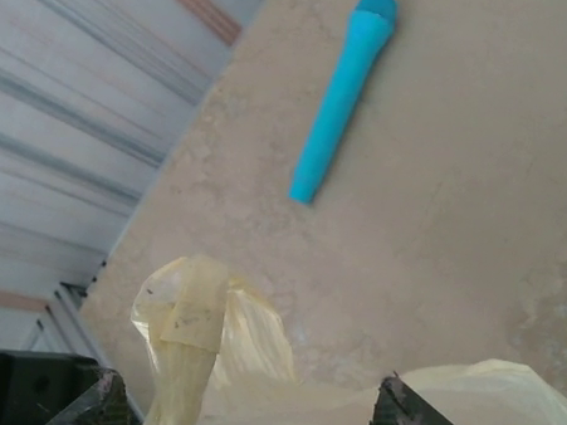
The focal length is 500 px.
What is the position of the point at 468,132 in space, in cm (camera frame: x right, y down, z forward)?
(17.0, -7.3, 47.4)

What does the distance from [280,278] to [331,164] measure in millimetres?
136

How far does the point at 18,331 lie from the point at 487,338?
69.5 centimetres

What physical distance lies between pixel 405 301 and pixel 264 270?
0.165 meters

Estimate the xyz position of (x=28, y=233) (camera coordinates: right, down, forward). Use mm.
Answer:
(-373, 30, 696)

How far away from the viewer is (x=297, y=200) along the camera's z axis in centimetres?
55.7

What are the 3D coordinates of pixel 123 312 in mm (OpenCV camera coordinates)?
(-220, 138, 664)

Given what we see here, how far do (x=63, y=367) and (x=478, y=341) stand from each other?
1.098 feet

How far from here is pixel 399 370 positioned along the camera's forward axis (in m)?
0.441

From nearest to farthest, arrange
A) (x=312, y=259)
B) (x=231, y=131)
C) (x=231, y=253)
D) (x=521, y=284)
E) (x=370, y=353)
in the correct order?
(x=521, y=284), (x=370, y=353), (x=312, y=259), (x=231, y=253), (x=231, y=131)

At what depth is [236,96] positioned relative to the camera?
66.4cm

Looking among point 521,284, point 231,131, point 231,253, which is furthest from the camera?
point 231,131

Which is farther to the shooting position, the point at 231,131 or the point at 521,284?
the point at 231,131

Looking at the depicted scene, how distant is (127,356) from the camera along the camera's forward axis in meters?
0.635

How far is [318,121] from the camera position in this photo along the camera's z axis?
0.532 metres

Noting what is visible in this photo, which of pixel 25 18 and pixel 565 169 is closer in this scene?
pixel 565 169

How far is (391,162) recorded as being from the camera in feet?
1.666

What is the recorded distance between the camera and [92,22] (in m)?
0.624

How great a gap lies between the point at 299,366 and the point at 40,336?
485 mm

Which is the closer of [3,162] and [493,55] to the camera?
[493,55]

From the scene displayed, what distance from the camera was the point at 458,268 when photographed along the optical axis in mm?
441

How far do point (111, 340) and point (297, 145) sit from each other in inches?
14.50

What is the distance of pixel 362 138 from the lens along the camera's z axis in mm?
535
